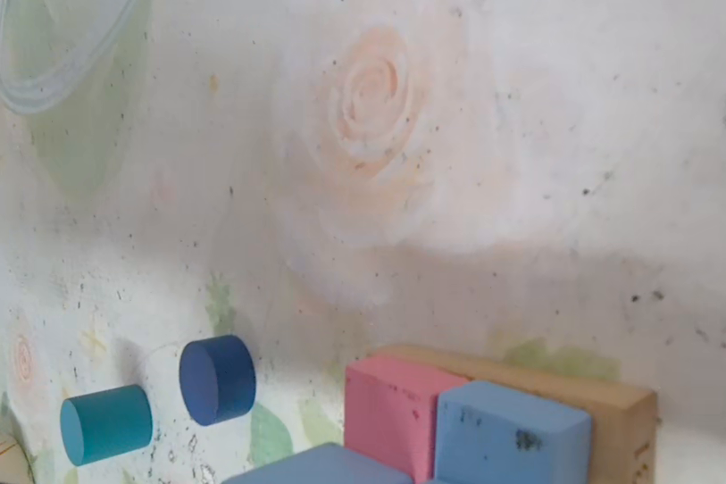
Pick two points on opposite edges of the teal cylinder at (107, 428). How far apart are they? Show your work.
Actual size ~ 2.9 cm
Opposite edges: (99, 391), (113, 456)
Apparent size = sqrt((113 - 99)**2 + (456 - 391)**2) = 66 px
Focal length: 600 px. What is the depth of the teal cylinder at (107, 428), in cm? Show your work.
Distance = focal length * actual size / apparent size = 600 * 2.9 / 66 = 26.4 cm
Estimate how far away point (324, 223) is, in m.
0.191
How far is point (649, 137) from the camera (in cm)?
12.1
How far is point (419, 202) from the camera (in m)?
0.164
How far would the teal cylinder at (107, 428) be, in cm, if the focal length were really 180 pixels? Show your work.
Distance = focal length * actual size / apparent size = 180 * 2.9 / 66 = 7.9 cm
